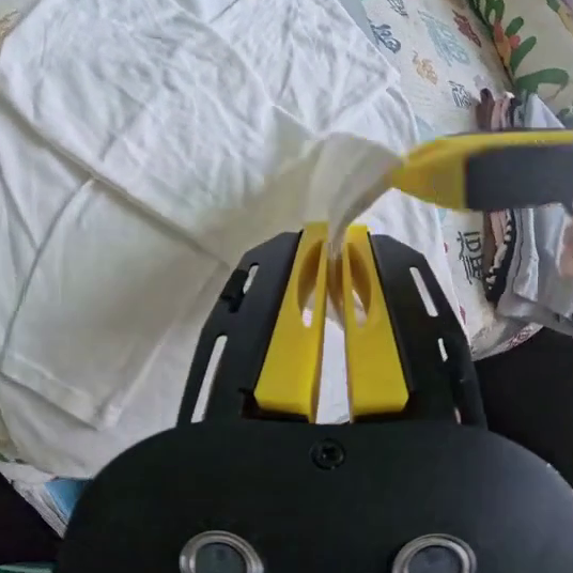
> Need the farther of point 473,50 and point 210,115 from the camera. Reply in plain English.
Between point 473,50 and point 210,115, the more distant from the lens is point 473,50.
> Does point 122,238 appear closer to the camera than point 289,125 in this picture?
yes
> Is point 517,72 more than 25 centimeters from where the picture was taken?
yes
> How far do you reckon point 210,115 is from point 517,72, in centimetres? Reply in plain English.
The Euclidean distance from point 210,115 to point 517,72 measures 105.5 centimeters.
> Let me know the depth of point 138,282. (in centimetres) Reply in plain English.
The camera depth at point 138,282 is 30.0 centimeters.
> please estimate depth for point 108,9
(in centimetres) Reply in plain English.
Measured from the camera, point 108,9 is 27.2 centimeters away.
